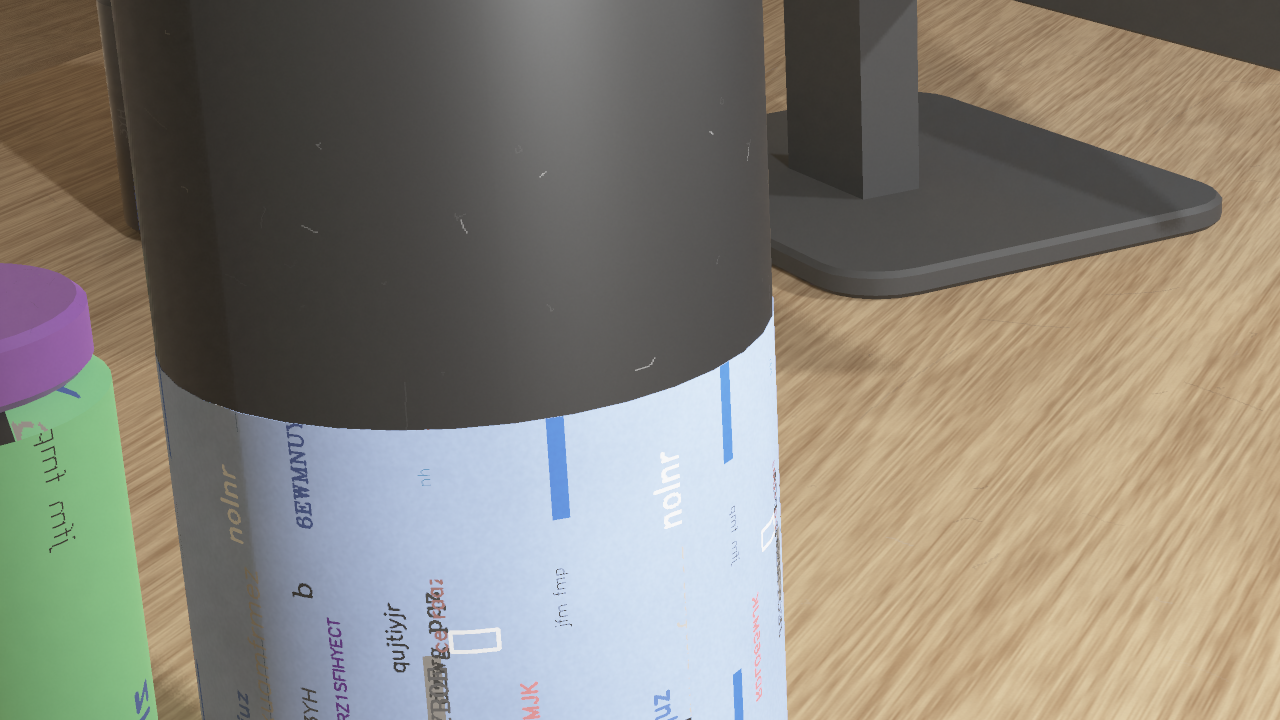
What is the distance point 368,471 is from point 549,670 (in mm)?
36

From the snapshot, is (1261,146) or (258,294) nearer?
(258,294)

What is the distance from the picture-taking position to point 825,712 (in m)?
0.548

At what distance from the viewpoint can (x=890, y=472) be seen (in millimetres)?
678

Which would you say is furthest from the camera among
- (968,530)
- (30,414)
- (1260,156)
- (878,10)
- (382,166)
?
(1260,156)

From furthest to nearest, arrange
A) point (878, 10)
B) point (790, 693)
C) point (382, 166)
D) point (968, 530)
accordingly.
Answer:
1. point (878, 10)
2. point (968, 530)
3. point (790, 693)
4. point (382, 166)

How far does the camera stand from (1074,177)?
912 mm

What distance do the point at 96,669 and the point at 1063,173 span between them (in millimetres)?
513

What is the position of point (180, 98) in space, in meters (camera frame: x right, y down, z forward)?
(-0.058, -0.033, 0.301)

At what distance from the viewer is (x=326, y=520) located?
0.310m

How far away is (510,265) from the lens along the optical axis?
29.6cm

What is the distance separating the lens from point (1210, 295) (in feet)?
2.647

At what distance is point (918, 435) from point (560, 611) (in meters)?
0.401

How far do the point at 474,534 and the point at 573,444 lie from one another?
0.017 meters

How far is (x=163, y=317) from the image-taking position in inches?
12.67

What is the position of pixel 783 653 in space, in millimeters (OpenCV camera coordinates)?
(21, 43, 354)

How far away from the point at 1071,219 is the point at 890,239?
0.222 ft

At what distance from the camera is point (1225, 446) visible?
0.683 m

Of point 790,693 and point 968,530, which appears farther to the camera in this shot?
point 968,530

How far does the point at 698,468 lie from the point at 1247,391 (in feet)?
1.443

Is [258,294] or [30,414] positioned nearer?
[258,294]

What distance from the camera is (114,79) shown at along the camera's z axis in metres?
0.906

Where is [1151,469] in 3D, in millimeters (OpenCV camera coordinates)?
(143, 31, 670)
